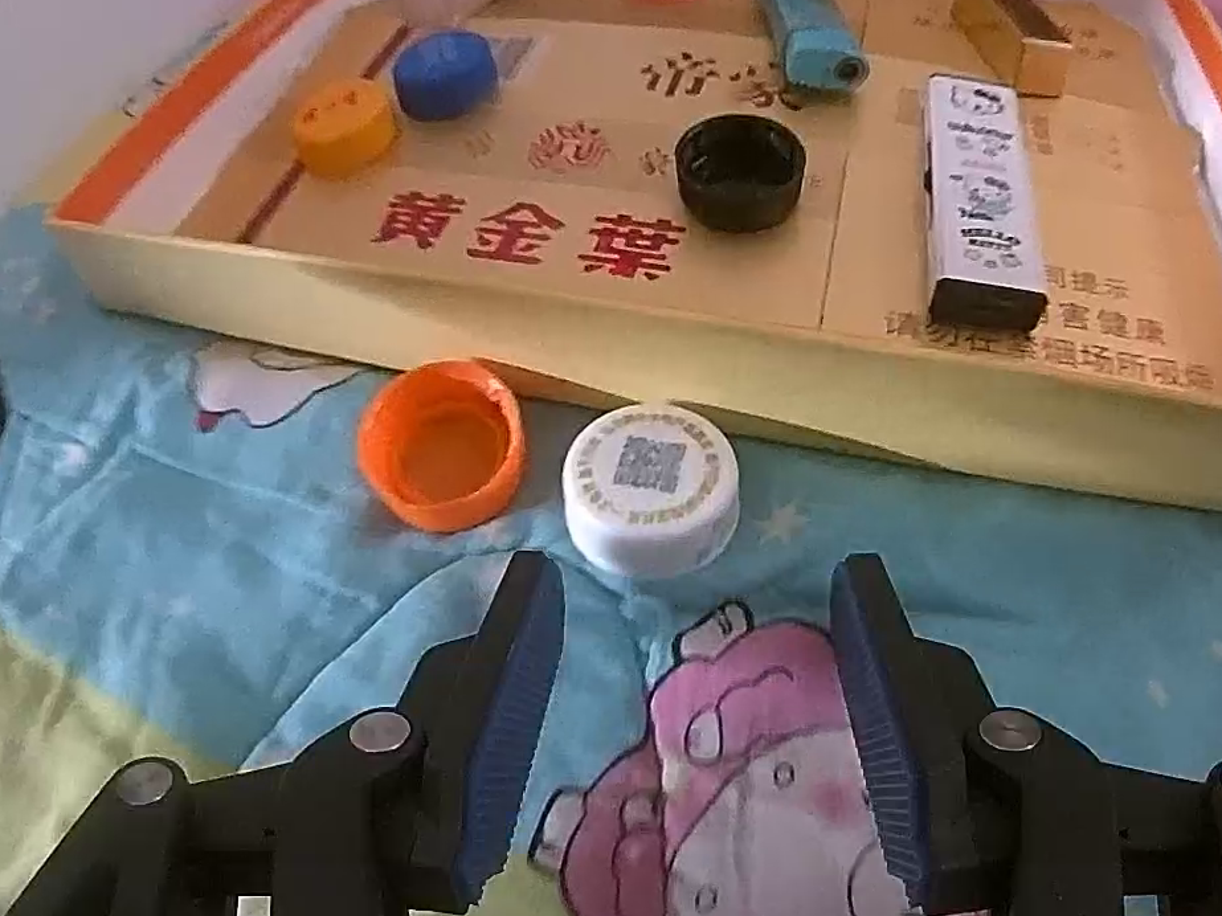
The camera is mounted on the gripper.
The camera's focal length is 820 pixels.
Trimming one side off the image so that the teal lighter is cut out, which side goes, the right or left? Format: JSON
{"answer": "right"}
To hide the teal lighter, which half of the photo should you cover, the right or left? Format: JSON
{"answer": "right"}
